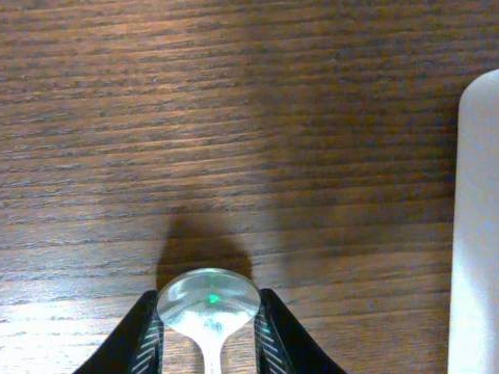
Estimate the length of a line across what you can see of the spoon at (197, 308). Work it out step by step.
Actual size ≈ 2.5 cm
Opposite edges: (163, 288), (235, 331)
Size in the image = √((235 − 163)² + (331 − 288)²) = 84 px
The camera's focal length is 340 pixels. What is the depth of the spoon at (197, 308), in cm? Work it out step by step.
Distance from the camera = focal length × actual size / size in the image = 340 × 2.5 / 84 = 10.1 cm
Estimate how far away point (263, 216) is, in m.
0.093
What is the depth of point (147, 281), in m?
0.098
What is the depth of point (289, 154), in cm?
8.8
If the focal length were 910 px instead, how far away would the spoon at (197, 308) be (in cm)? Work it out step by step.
Distance from the camera = focal length × actual size / size in the image = 910 × 2.5 / 84 = 27.1 cm
